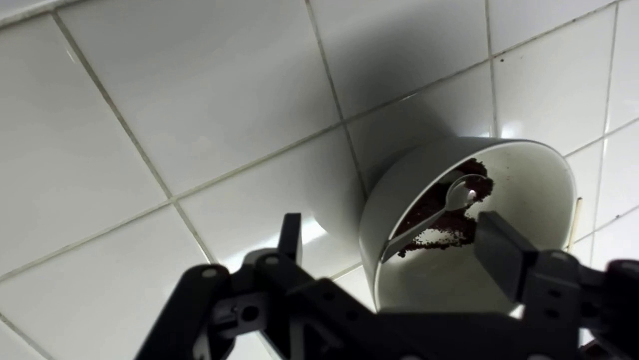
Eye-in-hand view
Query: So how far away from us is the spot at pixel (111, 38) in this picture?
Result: It's 16.9 centimetres away.
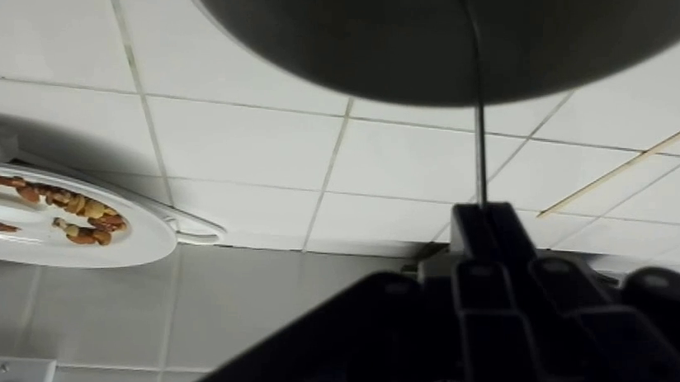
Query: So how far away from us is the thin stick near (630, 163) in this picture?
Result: It's 38.0 centimetres away.
